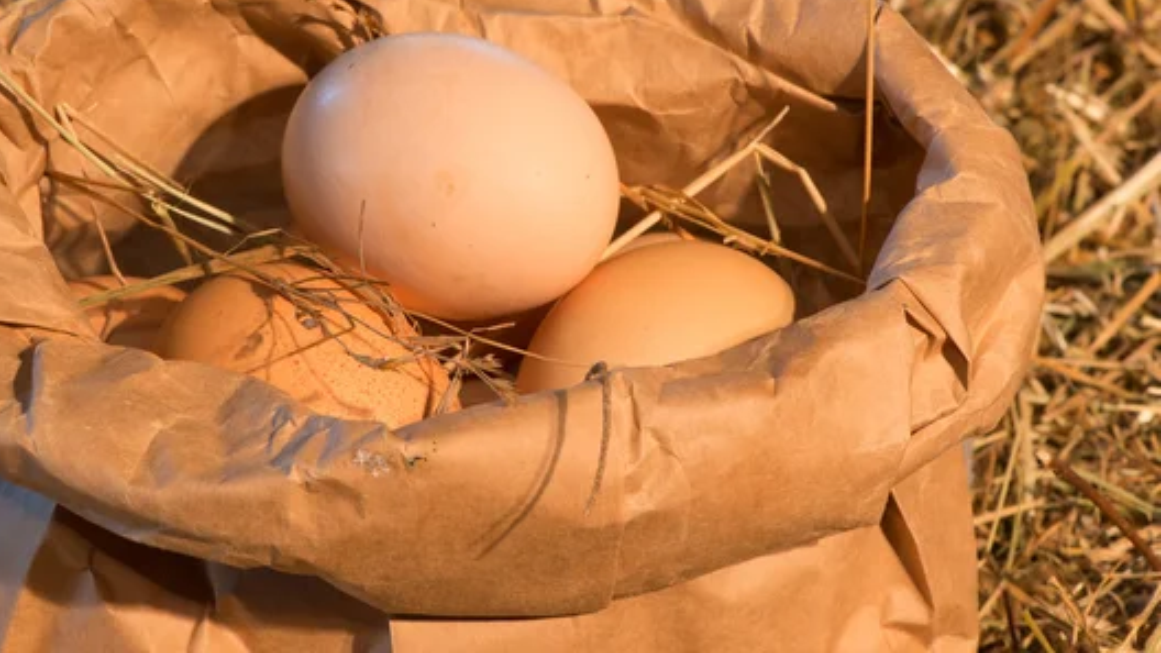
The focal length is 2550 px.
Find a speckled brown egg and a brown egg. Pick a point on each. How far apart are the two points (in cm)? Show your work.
Speckled brown egg: at (306, 346), depth: about 42.0 cm
Brown egg: at (454, 174), depth: about 42.9 cm
Gap in the image plane: about 3.7 cm
Depth gap = 42.9 - 42.0 = 0.9 cm
Straight-line distance = sqrt(gap in the image plane^2 + depth gap^2) = sqrt(3.7^2 + 0.9^2) = 3.8 cm
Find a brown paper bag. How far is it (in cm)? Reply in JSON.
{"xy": [471, 489], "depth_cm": 37.3}
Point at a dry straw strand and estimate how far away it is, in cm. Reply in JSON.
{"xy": [871, 56], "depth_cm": 46.0}
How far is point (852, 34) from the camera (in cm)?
46.8
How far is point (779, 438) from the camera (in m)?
0.382
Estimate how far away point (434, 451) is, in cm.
37.0
